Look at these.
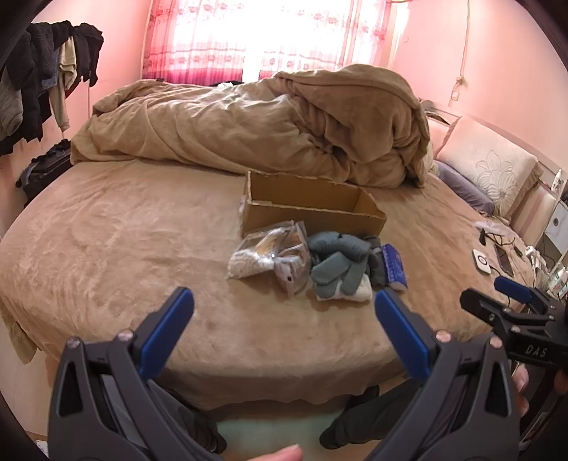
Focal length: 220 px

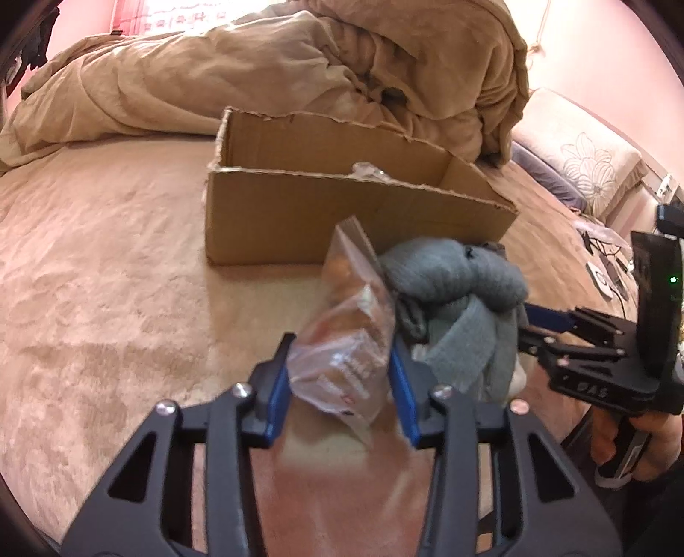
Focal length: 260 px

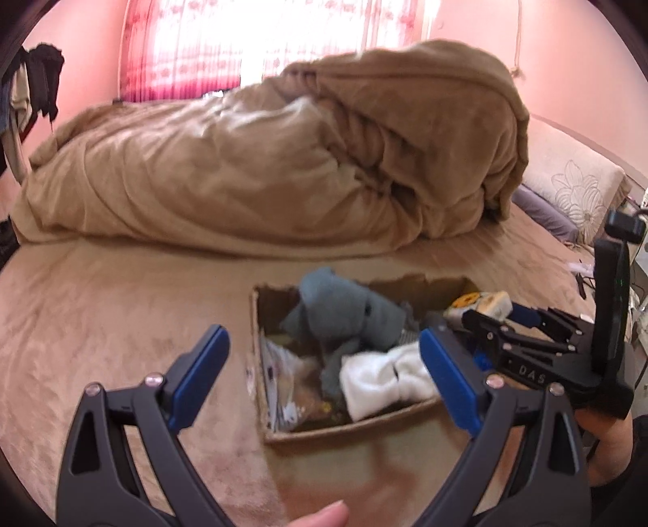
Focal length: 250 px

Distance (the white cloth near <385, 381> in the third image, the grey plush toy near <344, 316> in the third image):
5.7 centimetres
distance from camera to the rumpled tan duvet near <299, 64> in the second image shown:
26.0 centimetres
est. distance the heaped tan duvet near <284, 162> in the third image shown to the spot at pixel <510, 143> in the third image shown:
35.6 centimetres
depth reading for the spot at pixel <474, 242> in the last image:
50.0 centimetres
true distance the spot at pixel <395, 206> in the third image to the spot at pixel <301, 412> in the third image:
35.6 centimetres
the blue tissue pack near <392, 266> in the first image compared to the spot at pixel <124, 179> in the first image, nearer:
the blue tissue pack near <392, 266> in the first image
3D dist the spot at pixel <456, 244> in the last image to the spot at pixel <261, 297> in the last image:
43.5 centimetres
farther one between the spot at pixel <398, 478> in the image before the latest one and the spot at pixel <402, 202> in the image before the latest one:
the spot at pixel <402, 202> in the image before the latest one
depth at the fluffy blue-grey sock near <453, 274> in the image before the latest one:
12.2 centimetres
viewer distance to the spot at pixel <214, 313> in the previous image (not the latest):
13.0 centimetres
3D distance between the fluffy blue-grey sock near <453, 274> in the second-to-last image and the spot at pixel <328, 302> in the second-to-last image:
6.4 centimetres
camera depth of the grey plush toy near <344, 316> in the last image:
18.0 centimetres
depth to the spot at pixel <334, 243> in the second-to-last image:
12.1 centimetres
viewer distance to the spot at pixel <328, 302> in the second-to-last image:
11.1 centimetres
